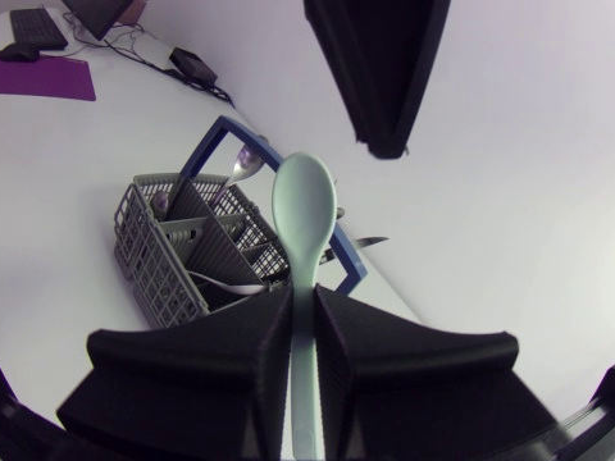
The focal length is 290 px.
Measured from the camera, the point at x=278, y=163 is 9.6 inches away.
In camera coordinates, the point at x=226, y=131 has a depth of 11.2 inches.
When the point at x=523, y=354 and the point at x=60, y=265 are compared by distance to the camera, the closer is the point at x=60, y=265.
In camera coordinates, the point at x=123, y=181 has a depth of 15.5 inches.
